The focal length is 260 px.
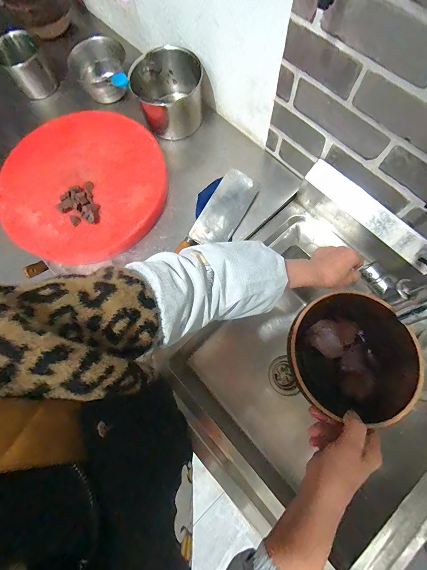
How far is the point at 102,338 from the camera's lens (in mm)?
216

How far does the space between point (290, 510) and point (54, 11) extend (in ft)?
4.10

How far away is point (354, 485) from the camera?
29.1 cm

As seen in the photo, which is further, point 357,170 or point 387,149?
point 357,170

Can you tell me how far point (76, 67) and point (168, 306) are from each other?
2.648 ft

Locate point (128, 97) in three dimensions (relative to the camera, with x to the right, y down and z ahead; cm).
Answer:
(-23.4, -51.4, 70.9)

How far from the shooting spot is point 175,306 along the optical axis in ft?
0.89

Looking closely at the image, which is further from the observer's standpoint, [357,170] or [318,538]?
[357,170]

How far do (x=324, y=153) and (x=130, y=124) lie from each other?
1.523 feet

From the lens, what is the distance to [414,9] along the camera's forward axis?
0.30m

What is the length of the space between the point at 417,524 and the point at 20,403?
2.198 ft

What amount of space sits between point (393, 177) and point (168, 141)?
532 millimetres

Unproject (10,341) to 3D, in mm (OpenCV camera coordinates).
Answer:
(-121, 34, 155)

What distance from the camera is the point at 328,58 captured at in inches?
15.89

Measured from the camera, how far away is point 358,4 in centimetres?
33.6

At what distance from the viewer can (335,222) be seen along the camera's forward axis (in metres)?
0.60

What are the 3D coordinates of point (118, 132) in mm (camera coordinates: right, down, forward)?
(-237, -379, 645)

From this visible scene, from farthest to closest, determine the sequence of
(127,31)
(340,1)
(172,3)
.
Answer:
(127,31)
(172,3)
(340,1)

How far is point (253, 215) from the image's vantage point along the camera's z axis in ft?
2.04

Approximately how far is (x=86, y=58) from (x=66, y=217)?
460mm

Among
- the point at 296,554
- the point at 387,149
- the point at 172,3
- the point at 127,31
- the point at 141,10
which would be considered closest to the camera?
the point at 296,554

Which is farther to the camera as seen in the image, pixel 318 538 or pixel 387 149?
pixel 387 149

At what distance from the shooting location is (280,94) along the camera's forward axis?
0.52 meters
